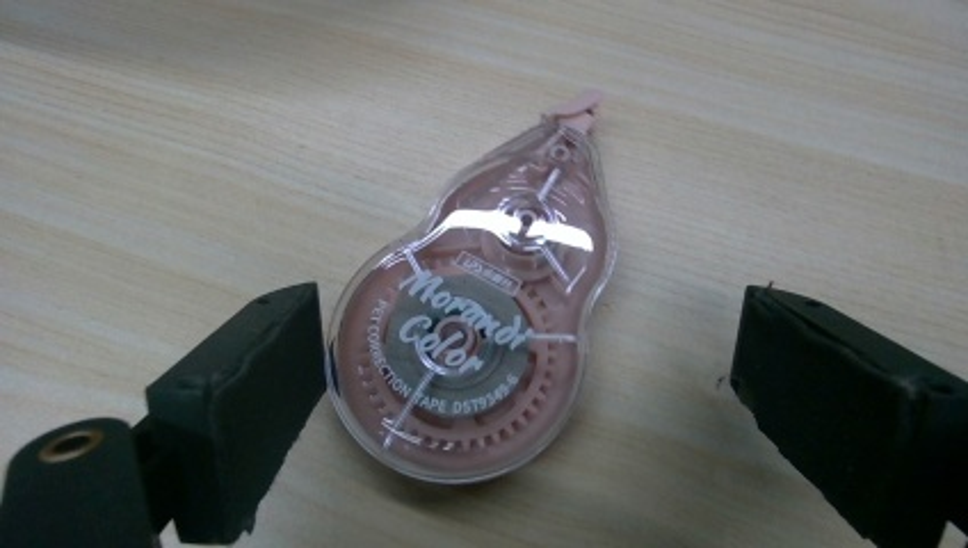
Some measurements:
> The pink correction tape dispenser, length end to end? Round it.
about 7 centimeters
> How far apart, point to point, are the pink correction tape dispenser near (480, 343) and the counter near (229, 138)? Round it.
about 10 centimeters
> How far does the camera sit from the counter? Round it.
about 13 centimeters
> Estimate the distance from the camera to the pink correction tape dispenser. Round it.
about 9 centimeters
